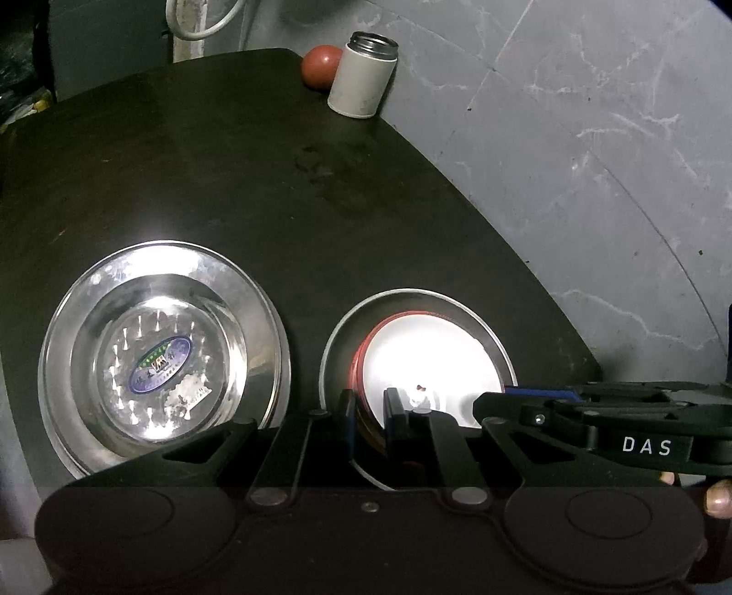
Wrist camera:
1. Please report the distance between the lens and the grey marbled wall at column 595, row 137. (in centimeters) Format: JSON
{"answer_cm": 22.5}
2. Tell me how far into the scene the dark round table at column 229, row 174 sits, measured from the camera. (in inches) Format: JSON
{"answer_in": 11.0}
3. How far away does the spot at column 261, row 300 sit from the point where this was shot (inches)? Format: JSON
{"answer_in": 7.8}
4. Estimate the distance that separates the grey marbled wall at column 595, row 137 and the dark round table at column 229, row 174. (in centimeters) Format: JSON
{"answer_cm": 33.9}
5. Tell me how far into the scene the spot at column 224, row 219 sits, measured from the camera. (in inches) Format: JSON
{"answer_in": 10.0}
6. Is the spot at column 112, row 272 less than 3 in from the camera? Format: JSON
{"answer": false}
